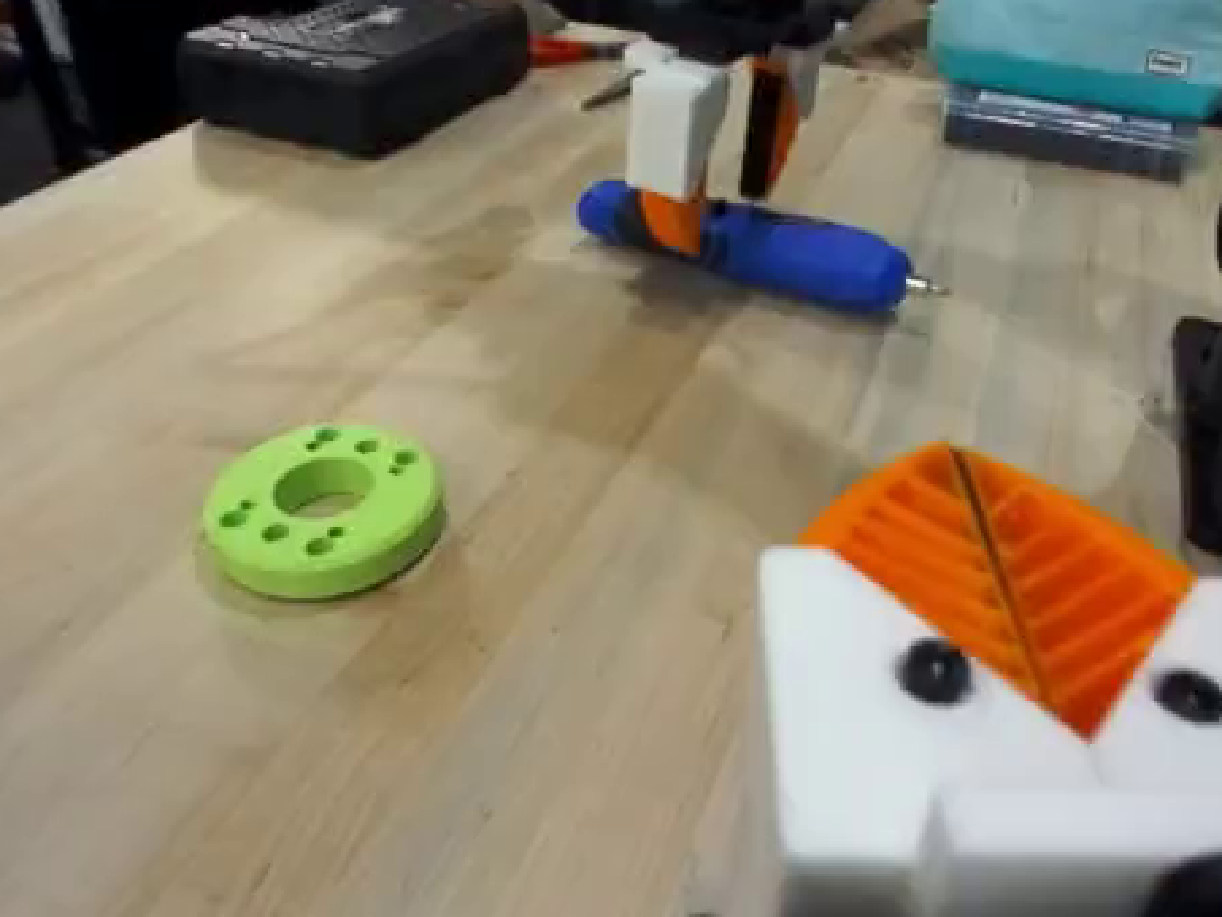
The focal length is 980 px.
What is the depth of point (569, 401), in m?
0.48
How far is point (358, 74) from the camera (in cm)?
67.3
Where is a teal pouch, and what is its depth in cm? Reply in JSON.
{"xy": [1115, 36], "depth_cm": 73.4}
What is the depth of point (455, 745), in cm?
32.7
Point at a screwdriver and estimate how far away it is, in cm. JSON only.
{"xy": [825, 263], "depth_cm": 54.5}
